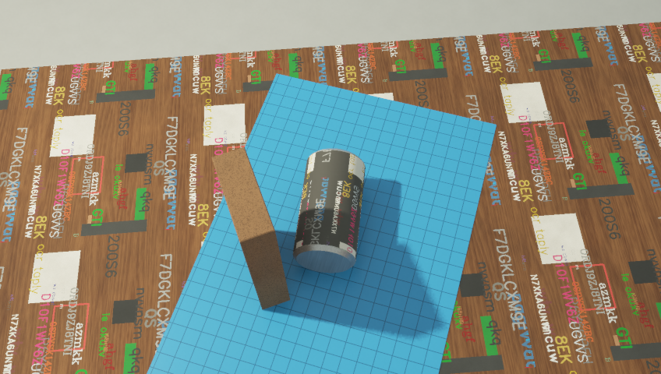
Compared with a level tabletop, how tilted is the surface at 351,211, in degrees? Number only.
47

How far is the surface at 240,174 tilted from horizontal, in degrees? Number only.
0

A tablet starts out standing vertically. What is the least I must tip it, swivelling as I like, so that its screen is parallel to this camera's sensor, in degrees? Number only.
61

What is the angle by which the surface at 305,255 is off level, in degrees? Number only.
89

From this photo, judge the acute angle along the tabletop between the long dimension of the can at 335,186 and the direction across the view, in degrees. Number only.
84

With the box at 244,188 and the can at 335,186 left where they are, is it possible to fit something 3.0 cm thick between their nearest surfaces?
Nope

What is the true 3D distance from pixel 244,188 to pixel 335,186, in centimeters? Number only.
14.5

